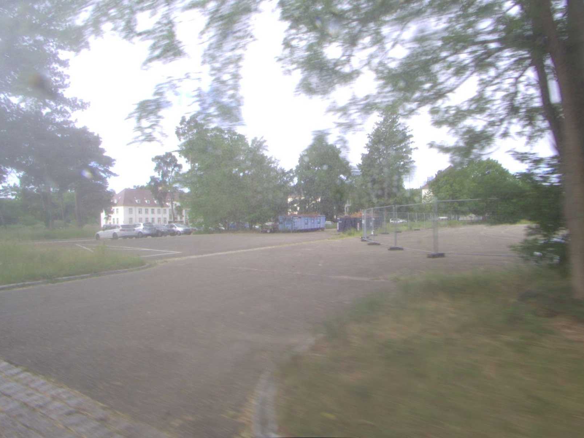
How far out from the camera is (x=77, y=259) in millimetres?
11677

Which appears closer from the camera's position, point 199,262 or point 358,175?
point 358,175

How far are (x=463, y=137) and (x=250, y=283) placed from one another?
6007 millimetres

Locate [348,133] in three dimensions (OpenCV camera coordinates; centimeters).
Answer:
(70, -102, 445)

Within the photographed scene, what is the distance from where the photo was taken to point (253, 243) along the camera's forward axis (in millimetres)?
22684

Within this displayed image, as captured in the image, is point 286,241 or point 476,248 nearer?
point 476,248

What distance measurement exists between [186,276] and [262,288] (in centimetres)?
304

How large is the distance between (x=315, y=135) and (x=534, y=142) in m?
5.95

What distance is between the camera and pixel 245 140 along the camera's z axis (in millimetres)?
2917

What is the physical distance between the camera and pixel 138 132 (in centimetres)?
358

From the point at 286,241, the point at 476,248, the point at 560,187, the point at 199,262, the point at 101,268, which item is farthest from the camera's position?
the point at 286,241

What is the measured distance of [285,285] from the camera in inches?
323

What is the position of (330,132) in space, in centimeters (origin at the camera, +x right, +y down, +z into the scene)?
(45, -96, 413)

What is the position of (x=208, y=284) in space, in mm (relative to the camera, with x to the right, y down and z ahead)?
(-1938, 1481, 8486)

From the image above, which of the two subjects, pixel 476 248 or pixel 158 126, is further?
pixel 476 248

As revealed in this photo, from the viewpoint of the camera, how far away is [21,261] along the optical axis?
34.8ft

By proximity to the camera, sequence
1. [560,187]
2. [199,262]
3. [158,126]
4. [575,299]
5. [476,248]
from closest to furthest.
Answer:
[158,126], [575,299], [560,187], [199,262], [476,248]

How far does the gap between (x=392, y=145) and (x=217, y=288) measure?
5.19 m

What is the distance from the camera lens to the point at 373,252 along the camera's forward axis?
1539 cm

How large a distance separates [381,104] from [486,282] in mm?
5111

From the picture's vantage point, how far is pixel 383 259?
12749 mm

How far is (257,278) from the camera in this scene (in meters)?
9.40

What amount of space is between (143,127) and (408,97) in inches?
108
